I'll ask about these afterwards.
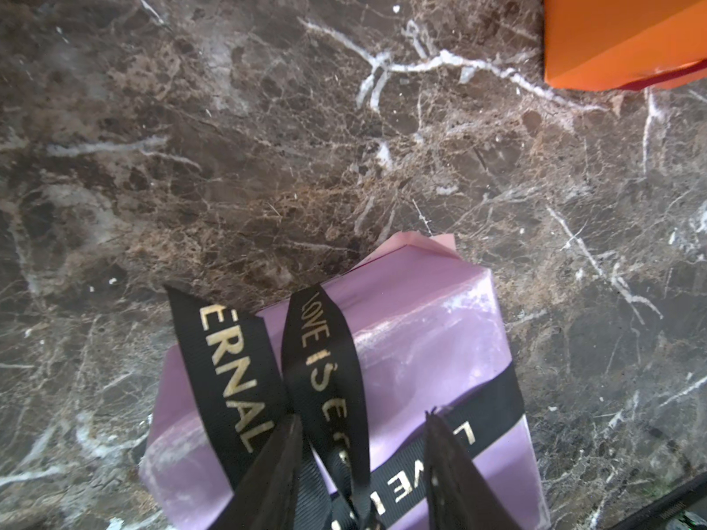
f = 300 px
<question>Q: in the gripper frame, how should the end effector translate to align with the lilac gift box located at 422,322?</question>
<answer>Correction is 0.02 metres to the right and 0.02 metres up.</answer>
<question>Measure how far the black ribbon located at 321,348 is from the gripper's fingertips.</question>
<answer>Around 0.03 metres to the black ribbon located at 321,348.</answer>
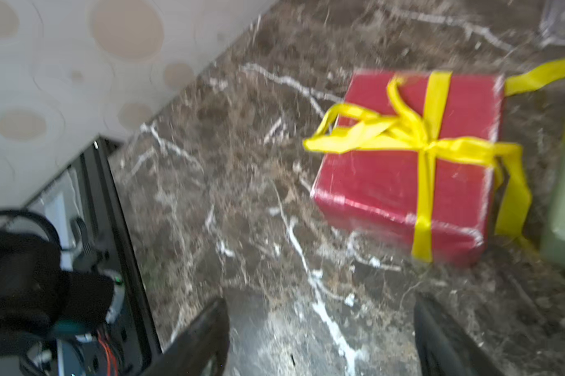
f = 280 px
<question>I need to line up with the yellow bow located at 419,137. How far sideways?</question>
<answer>0.08 metres to the right to line up with the yellow bow located at 419,137.</answer>
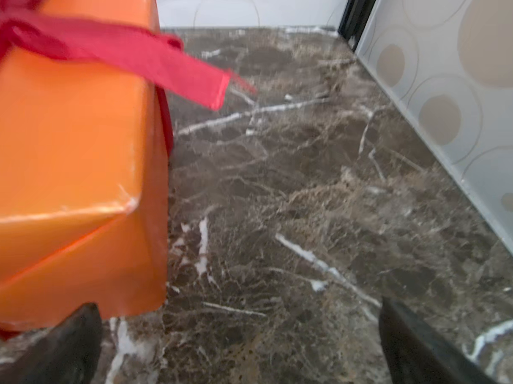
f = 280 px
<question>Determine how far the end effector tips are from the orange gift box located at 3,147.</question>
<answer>Around 0.10 metres, I'd say.</answer>
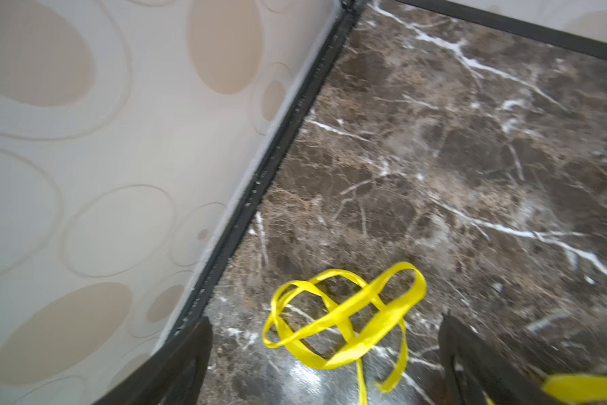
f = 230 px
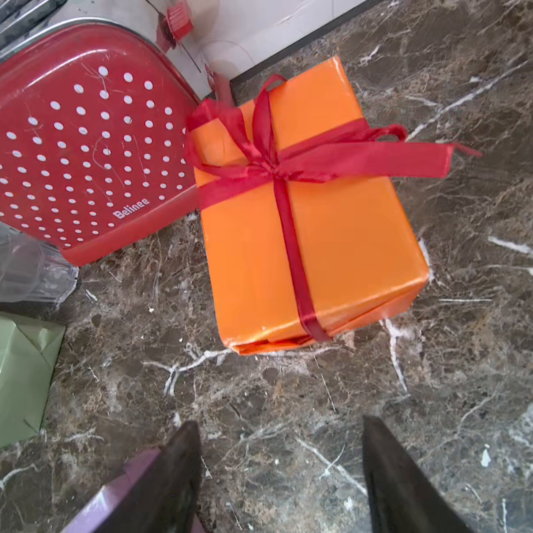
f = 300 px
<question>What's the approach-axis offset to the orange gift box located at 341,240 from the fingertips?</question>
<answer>0.12 metres or so.</answer>
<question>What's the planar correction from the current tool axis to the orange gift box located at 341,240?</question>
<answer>0.04 metres to the right and 0.01 metres up to line up with the orange gift box located at 341,240.</answer>
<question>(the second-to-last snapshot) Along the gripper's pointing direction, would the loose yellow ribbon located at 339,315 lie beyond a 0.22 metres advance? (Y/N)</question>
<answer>N</answer>
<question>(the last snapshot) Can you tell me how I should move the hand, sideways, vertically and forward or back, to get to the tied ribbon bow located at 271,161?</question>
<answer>I'd say 0.01 metres to the left, 0.05 metres up and 0.16 metres forward.</answer>
